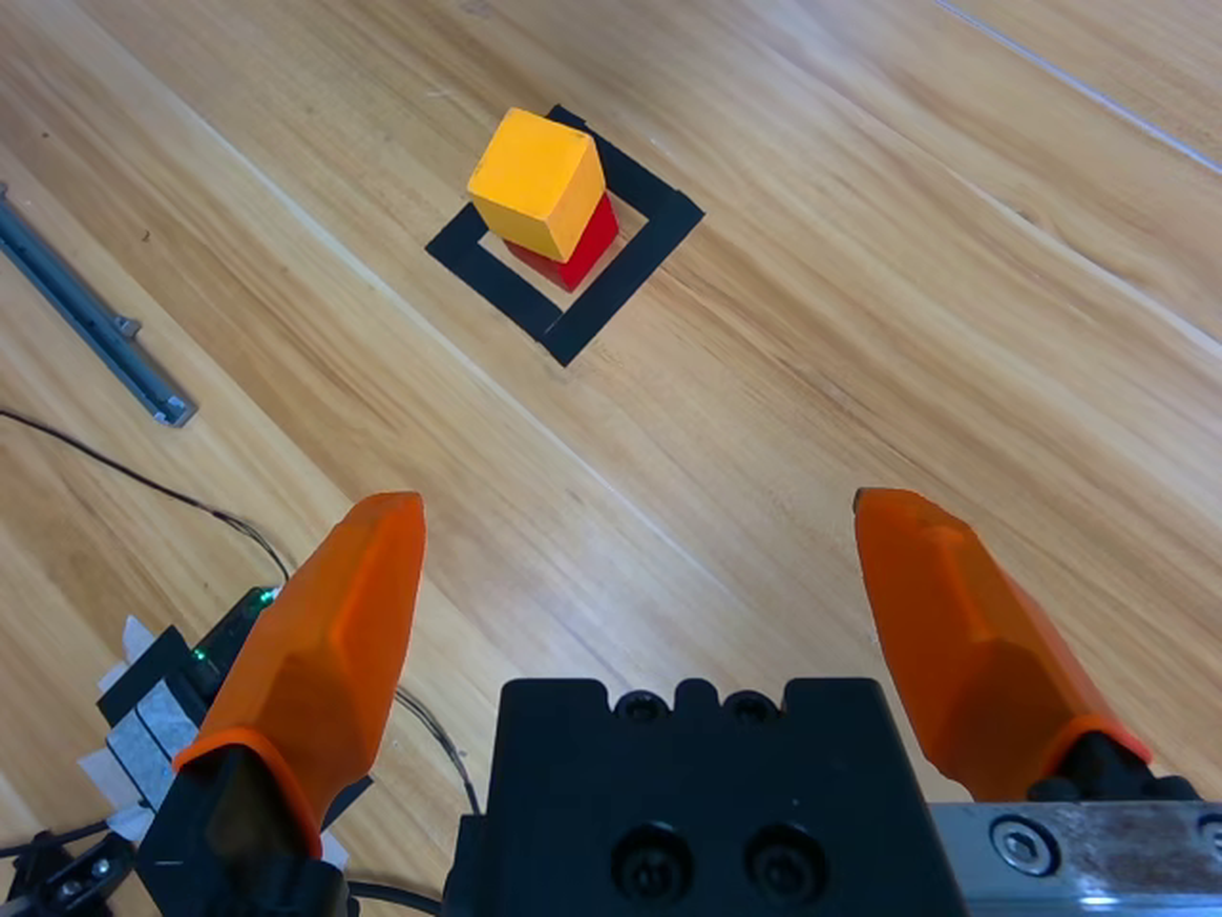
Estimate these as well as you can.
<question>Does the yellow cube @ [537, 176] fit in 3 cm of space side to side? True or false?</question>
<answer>False</answer>
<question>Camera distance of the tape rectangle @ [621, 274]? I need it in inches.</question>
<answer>About 14 in</answer>
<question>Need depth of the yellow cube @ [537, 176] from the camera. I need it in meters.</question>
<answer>About 0.30 m</answer>
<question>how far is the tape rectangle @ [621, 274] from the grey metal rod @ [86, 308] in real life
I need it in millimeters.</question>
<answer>About 288 mm</answer>
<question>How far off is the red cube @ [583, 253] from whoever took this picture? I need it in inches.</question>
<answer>About 14 in</answer>
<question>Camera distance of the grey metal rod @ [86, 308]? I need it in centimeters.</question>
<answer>About 40 cm</answer>
